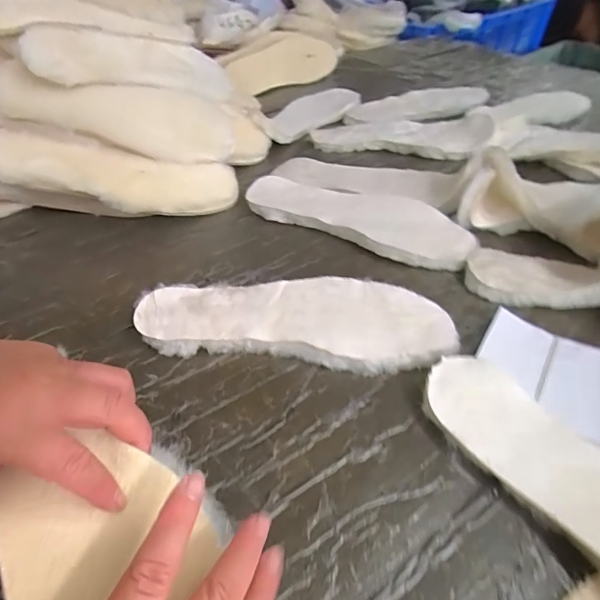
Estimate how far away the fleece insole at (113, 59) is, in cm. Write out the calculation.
Endpoints: (20, 52), (226, 73)
Physical size ≈ 26.8 cm
Size in pixels = √((226 - 20)² + (73 - 52)²) = 207 px
Focal length ≈ 410 px
Distance from the camera = focal length · physical size / size in pixels = 410 · 26.8 / 207 = 53.1 cm
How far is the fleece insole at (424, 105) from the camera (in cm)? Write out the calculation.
Endpoints: (344, 115), (489, 96)
Physical size ≈ 26.2 cm
Size in pixels = √((489 - 344)² + (115 - 96)²) = 146 px
Distance from the camera = focal length · physical size / size in pixels = 410 · 26.2 / 146 = 73.6 cm
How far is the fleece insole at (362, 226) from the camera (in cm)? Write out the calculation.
Endpoints: (254, 181), (472, 251)
Physical size ≈ 26.9 cm
Size in pixels = √((472 - 254)² + (251 - 181)²) = 229 px
Distance from the camera = focal length · physical size / size in pixels = 410 · 26.9 / 229 = 48.2 cm
